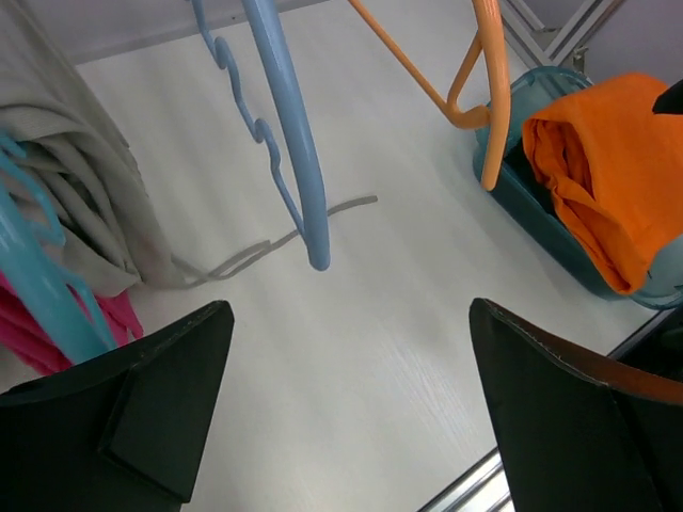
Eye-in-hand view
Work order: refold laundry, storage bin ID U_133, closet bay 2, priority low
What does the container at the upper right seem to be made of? Translucent teal plastic
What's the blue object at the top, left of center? It's a blue clothes hanger.
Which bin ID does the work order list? The work order lists bin ID U_133.
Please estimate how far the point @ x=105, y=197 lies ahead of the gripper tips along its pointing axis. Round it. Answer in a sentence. The point @ x=105, y=197 is 11 cm ahead.
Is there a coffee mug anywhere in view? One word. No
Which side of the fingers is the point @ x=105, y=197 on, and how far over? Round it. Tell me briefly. 15 cm left or so.
